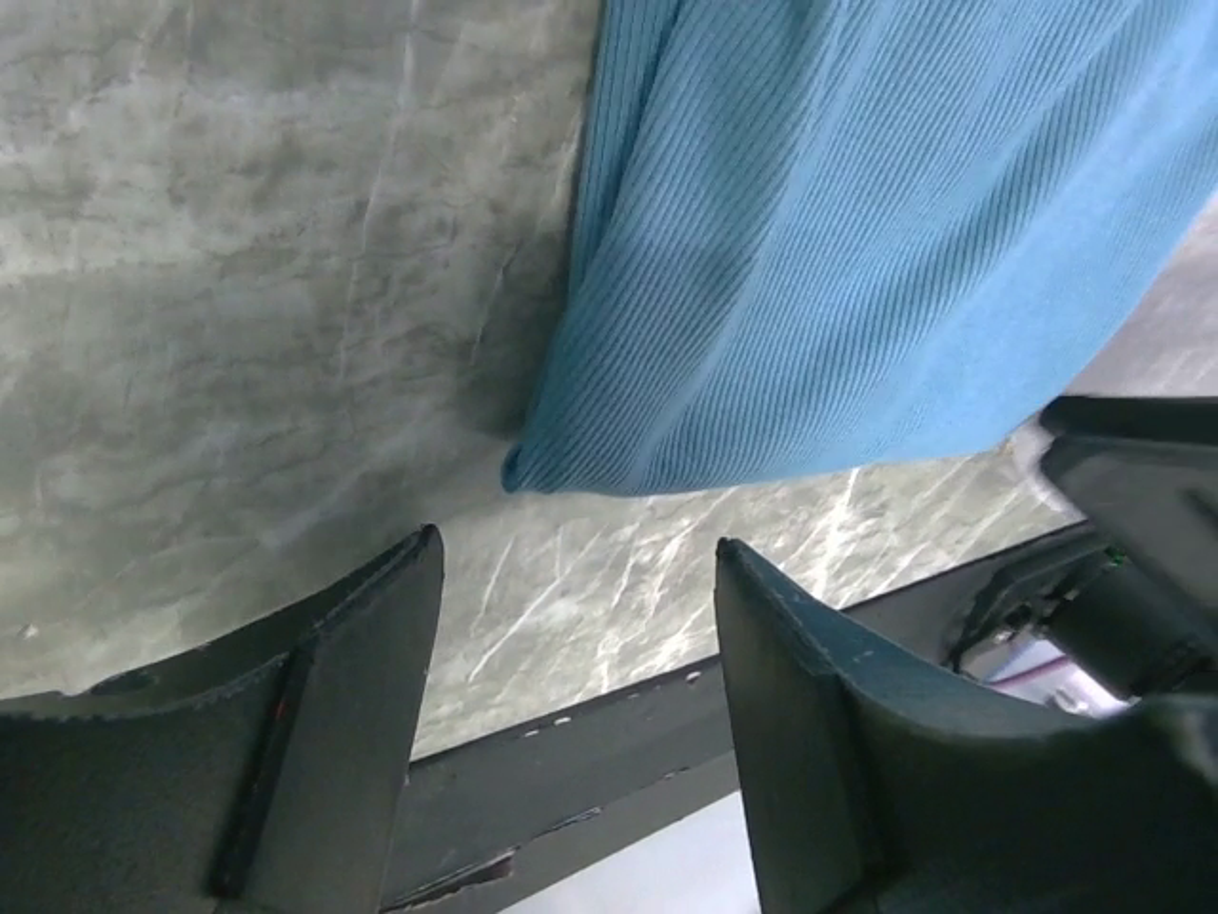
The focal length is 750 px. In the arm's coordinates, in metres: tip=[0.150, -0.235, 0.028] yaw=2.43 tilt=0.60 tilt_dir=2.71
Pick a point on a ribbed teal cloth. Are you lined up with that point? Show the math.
Ribbed teal cloth: at (868, 219)
Spot straight below the gripper: (529, 491)
Gap right in the picture ≈ 0.068 m
Gap up in the picture ≈ 0.053 m
Picture right, in the arm's axes = (cos(yaw), sin(yaw)) = (cos(2.43), sin(2.43)) = (-0.757, 0.653)
Picture up, in the arm's axes = (-sin(yaw), cos(yaw)) = (-0.653, -0.757)
Move = gap right · picture right + gap up · picture up = 0.068 · (-0.757, 0.653) + 0.053 · (-0.653, -0.757) = (-0.086, 0.004) m
New position = tip + move = (0.150, -0.235) + (-0.086, 0.004) = (0.064, -0.231) m
Distance to move = √((-0.086)² + 0.004²) = 0.086 m
Lined up (within 0.02 m)? 0.086 ≥ 0.02, so no
